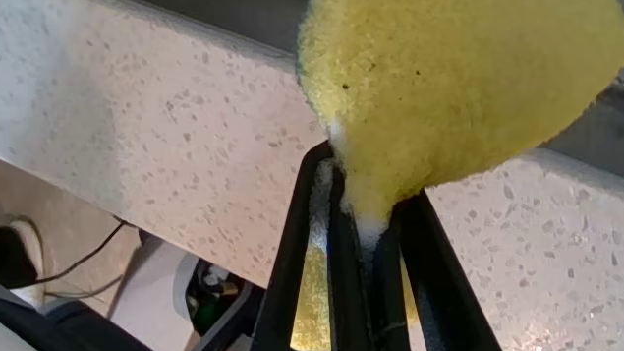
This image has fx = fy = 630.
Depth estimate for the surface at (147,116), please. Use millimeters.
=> 292 mm
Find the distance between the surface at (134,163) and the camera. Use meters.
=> 0.301 m
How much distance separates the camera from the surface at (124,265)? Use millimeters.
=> 1176 mm
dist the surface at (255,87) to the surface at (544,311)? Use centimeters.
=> 14.7 cm
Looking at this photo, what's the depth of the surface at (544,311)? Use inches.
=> 9.7 in
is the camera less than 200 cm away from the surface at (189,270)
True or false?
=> True
